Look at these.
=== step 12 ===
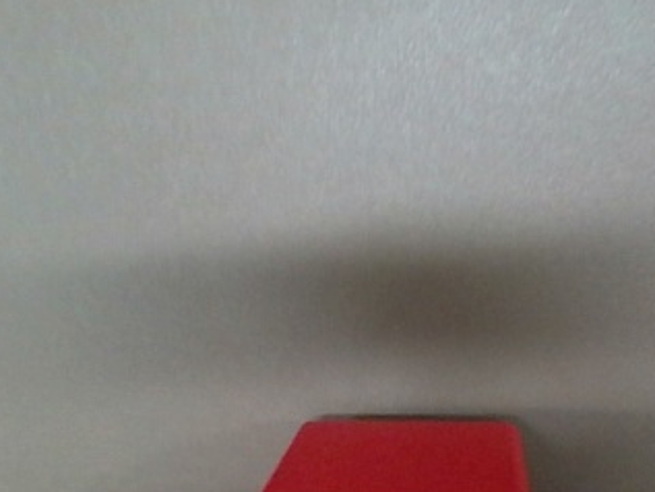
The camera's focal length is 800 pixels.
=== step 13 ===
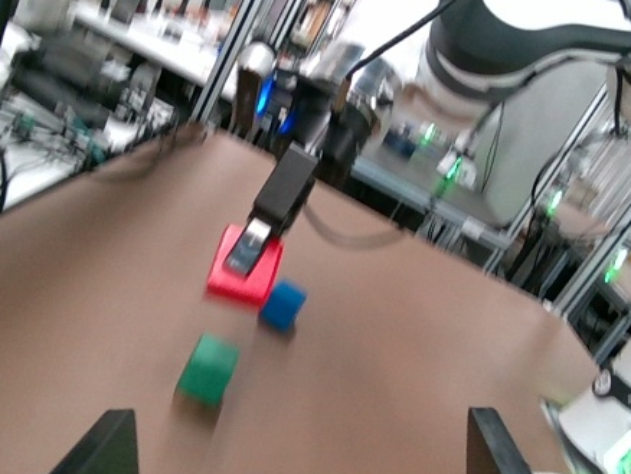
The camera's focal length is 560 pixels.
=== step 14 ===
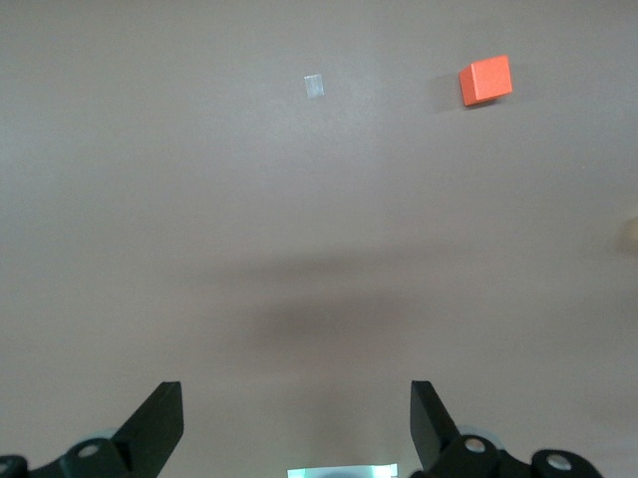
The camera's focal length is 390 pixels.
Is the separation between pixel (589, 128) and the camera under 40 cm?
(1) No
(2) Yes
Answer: 1
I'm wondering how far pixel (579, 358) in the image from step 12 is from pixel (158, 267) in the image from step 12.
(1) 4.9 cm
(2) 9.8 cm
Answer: 2
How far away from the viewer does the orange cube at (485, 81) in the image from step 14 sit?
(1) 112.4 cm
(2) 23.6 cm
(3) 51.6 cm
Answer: 3
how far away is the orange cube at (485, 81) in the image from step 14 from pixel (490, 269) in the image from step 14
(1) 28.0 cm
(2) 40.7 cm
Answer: 1
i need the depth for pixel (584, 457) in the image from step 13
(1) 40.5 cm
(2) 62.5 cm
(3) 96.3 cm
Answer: 3
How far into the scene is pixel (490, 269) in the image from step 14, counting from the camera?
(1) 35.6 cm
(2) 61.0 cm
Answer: 2
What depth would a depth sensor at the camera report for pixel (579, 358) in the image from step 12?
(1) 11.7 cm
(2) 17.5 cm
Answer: 2
